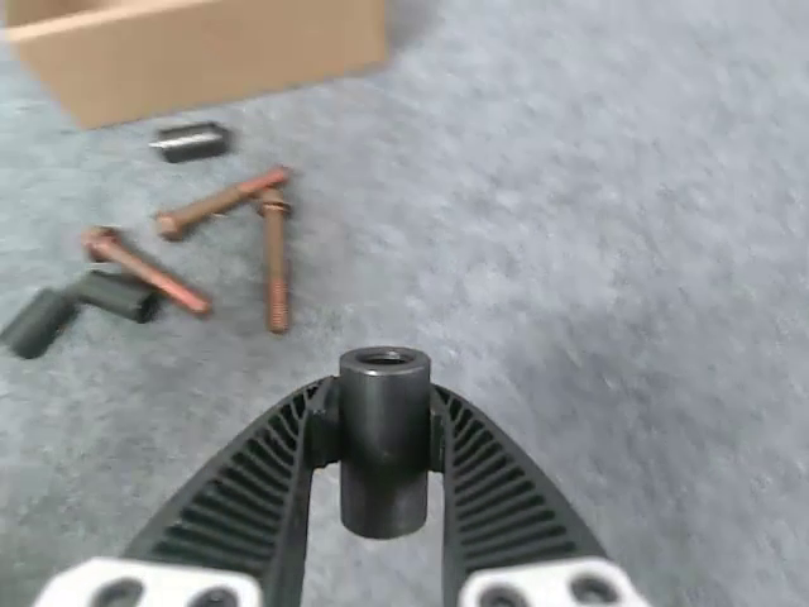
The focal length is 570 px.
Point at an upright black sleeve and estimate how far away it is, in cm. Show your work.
Pixel: (383, 473)
Endpoints: (339, 442), (430, 442)
Span in pixels = 430 − 339 = 91 px
True span ≈ 1.9 cm
Distance = focal length × true span ÷ span in pixels = 570 × 1.9 ÷ 91 = 11.9 cm
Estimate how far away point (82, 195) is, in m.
0.32
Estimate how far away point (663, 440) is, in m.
0.26
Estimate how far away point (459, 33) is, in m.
0.35
